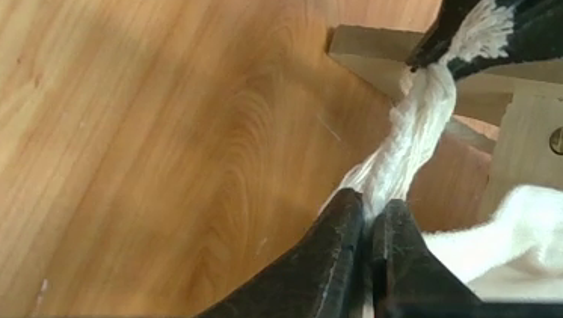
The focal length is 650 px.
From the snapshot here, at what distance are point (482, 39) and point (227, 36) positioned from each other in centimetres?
9.1

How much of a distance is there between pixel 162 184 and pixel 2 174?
5.0 centimetres

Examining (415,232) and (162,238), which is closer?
(415,232)

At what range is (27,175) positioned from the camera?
0.569ft

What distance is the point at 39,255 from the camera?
0.592ft

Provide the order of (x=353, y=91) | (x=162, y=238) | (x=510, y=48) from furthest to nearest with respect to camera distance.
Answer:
(x=353, y=91) → (x=162, y=238) → (x=510, y=48)

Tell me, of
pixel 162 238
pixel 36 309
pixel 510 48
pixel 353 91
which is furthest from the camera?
pixel 353 91

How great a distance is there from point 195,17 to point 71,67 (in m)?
0.043

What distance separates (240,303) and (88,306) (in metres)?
0.118

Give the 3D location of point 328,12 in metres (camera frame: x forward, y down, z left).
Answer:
(0.254, -0.058, -0.019)

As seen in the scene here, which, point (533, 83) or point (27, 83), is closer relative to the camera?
point (27, 83)

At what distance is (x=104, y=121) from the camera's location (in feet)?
0.614

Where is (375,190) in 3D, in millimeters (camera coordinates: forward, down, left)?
(152, 7, -22)

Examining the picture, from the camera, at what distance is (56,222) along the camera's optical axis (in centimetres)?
18.3

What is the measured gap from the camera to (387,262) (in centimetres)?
10.1

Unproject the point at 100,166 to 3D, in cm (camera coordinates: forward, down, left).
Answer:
(18.9, 0.2, 4.8)

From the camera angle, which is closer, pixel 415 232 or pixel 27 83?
pixel 415 232

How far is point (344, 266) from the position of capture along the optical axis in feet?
0.331

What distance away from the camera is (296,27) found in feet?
0.792

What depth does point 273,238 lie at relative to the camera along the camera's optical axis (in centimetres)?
25.6

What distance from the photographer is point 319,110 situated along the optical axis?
0.858 ft

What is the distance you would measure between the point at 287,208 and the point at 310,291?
0.167 meters

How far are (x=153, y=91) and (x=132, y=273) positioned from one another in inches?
2.16
